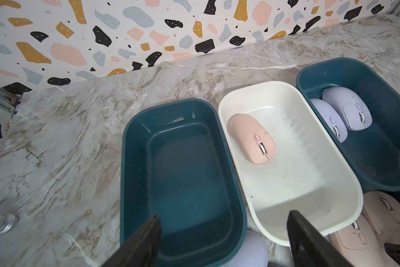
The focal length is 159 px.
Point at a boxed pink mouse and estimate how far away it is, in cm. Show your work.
Pixel: (252, 139)
Opposite edges: (234, 115), (268, 160)
Apparent size = √((268 - 234)² + (160 - 115)²) = 56 px
True size ≈ 10.6 cm
Distance from the camera = focal length · true size / apparent size = 159 · 10.6 / 56 = 30.1 cm
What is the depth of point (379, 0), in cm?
51.4
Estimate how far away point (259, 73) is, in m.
0.413
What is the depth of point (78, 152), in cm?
32.4
